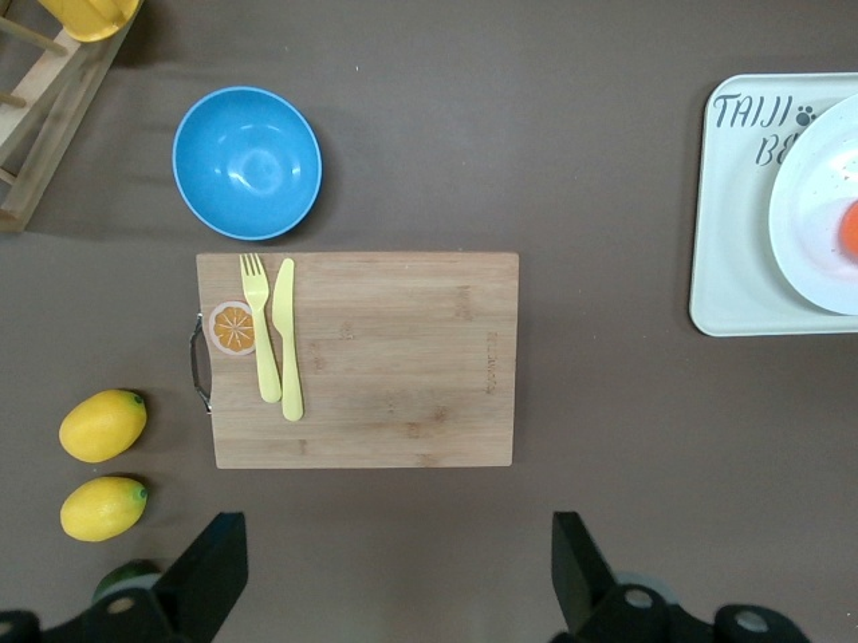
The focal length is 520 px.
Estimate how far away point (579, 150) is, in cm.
52.7
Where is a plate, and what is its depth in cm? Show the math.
Pixel: (810, 201)
Endpoints: (813, 122), (813, 303)
Span in the image = 303 - 122 = 181 px
Physical span ~ 18.6 cm
Distance = focal length * physical span / span in the image = 520 * 18.6 / 181 = 53.4 cm
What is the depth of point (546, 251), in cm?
54.7
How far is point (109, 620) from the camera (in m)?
0.099
